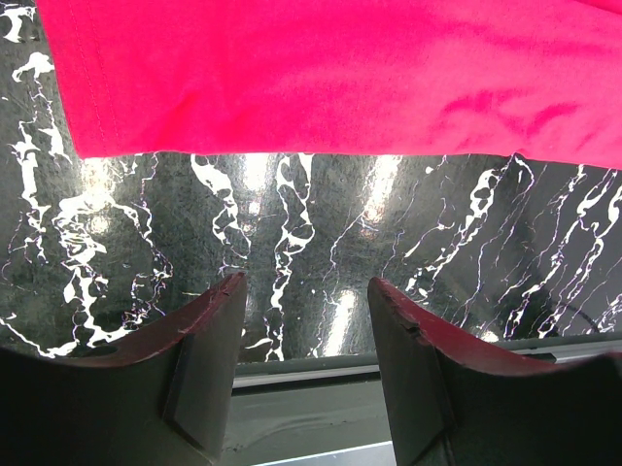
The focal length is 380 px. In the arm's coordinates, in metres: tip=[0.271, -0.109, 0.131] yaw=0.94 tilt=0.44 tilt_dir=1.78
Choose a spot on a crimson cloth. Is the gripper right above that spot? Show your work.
Crimson cloth: at (204, 77)
Going straight down, the gripper lands at: (253, 174)
Gap right in the picture ≈ -0.024 m
Gap up in the picture ≈ 0.063 m
Picture right, in the arm's axes = (cos(yaw), sin(yaw)) = (cos(0.94), sin(0.94)) = (0.590, 0.808)
Picture up, in the arm's axes = (-sin(yaw), cos(yaw)) = (-0.808, 0.590)
Move = gap right × picture right + gap up × picture up = -0.024 × (0.590, 0.808) + 0.063 × (-0.808, 0.590) = (-0.065, 0.018) m
Goal = tip + move = (0.271, -0.109) + (-0.065, 0.018) = (0.206, -0.091) m
Length of the move = √((-0.065)² + 0.018²) = 0.067 m
Lined up (within 0.02 m)? 0.067 ≥ 0.02, so no
